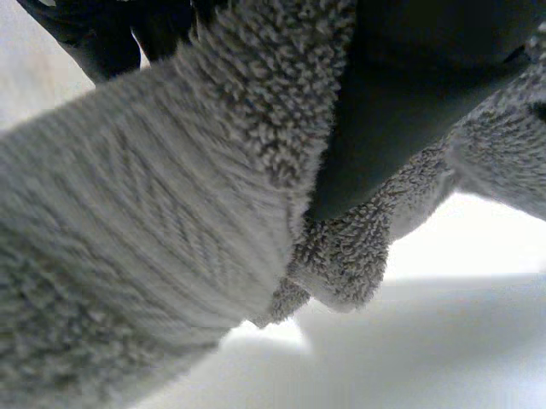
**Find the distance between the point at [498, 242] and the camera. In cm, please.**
Approx. 51 centimeters.

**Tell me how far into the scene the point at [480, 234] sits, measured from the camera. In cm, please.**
Approx. 53 centimeters.

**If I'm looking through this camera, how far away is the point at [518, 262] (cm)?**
Approx. 47 centimeters.

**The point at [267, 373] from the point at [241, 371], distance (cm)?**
Approx. 3 centimeters.

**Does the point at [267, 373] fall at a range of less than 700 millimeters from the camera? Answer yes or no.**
Yes.

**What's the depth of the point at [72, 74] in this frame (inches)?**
Approx. 20 inches.

